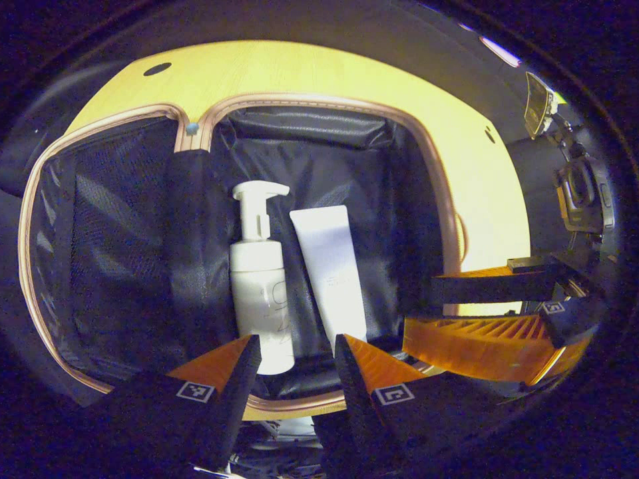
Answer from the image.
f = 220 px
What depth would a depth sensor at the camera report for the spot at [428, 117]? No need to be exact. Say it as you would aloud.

thirty-one centimetres

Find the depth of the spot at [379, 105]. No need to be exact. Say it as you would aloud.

twenty centimetres

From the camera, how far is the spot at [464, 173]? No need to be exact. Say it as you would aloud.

thirty-four centimetres

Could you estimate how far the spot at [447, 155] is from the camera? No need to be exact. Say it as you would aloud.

thirty-two centimetres

